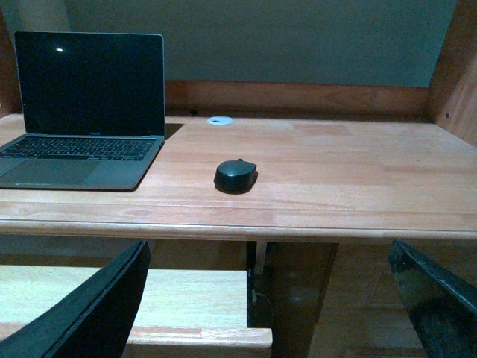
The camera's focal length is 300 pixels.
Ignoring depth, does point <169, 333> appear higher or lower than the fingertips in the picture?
lower
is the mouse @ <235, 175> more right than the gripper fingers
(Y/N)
N
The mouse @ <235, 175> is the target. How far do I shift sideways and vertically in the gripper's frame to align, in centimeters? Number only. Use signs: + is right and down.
[-1.3, 13.8]
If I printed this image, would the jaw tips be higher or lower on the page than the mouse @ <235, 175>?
lower
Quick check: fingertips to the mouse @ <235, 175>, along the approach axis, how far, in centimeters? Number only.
30.3
